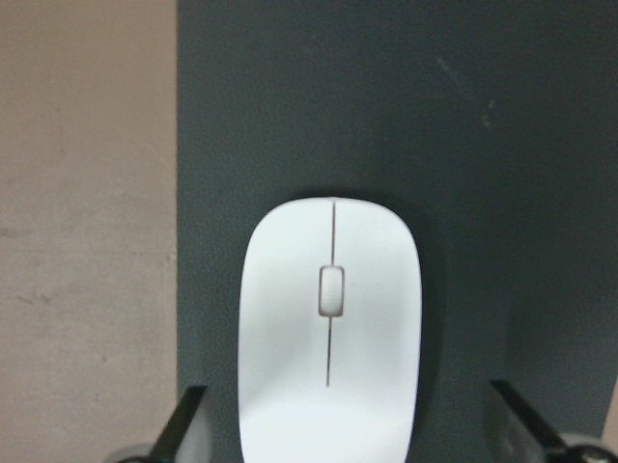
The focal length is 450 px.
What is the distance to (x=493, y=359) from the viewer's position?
16.6 cm

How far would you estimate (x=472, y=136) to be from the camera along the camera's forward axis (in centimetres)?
14.7

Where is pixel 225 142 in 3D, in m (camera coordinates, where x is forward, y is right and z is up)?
(0.149, -0.030, 0.029)

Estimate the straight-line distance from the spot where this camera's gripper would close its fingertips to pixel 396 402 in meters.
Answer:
0.021

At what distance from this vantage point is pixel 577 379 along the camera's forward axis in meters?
0.167

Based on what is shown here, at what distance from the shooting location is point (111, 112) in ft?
0.484

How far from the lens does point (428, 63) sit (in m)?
0.142

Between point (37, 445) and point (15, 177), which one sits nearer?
point (15, 177)

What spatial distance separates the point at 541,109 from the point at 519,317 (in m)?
0.073

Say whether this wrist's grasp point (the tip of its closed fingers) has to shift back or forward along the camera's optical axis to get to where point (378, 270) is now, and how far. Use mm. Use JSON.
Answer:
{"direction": "back", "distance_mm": 18}

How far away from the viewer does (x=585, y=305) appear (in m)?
0.160

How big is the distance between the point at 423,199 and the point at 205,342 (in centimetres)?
9.5

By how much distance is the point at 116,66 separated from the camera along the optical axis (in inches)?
5.68

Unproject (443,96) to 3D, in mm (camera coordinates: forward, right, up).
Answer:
(144, 42, 43)

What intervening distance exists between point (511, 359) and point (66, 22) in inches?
7.56

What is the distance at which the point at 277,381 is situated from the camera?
0.146m

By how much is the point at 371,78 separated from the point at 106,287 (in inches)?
4.67

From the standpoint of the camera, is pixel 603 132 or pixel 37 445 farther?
pixel 37 445

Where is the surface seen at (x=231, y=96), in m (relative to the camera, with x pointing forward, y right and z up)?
(0.146, -0.027, 0.043)

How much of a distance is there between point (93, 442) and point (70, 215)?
0.093 metres

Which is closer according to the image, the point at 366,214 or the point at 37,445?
the point at 366,214

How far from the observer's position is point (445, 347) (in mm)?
165

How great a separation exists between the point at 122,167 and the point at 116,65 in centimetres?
3.3

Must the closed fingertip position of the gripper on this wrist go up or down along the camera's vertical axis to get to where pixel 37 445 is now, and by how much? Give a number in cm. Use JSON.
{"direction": "down", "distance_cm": 2.7}

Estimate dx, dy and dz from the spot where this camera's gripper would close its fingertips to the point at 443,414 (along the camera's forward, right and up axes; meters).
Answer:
(0.012, 0.039, -0.012)
